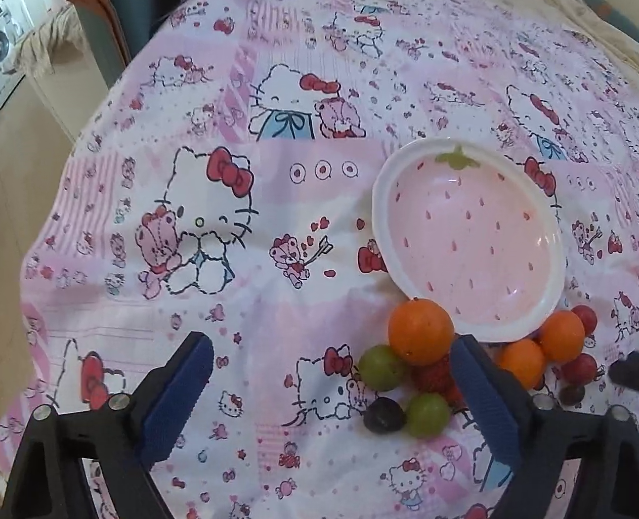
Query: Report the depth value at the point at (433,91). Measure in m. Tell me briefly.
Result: 0.321 m, roughly.
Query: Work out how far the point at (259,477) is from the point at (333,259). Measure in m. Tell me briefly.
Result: The distance is about 0.171 m.
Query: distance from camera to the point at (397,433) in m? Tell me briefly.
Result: 0.187 m or so.
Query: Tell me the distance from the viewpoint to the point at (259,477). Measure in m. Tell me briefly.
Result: I'd estimate 0.171 m.
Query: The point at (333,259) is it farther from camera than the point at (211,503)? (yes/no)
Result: yes
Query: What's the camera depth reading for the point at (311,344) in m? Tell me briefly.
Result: About 0.201 m from the camera.
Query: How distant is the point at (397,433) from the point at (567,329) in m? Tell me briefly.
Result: Roughly 0.147 m in a straight line.
